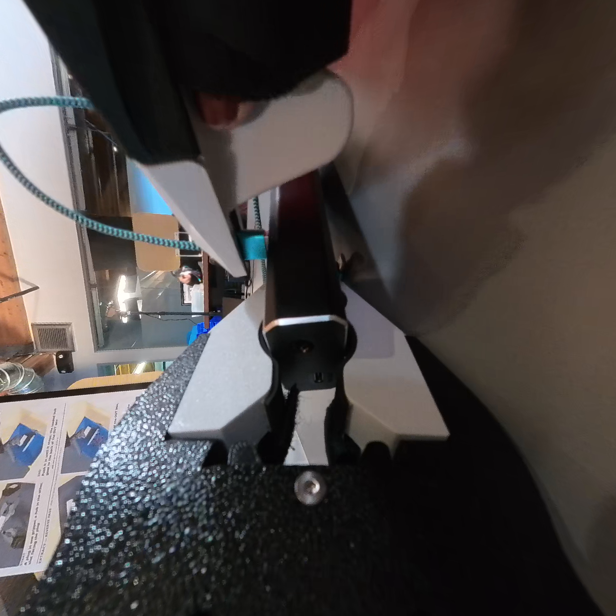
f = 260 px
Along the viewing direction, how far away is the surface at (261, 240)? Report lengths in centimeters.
11.4
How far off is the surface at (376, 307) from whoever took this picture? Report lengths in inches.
4.9
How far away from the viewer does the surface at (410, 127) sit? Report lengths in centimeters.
10.1
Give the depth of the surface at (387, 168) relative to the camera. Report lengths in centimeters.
11.6
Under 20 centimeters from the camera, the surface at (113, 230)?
Yes
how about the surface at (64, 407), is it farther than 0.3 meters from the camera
Yes
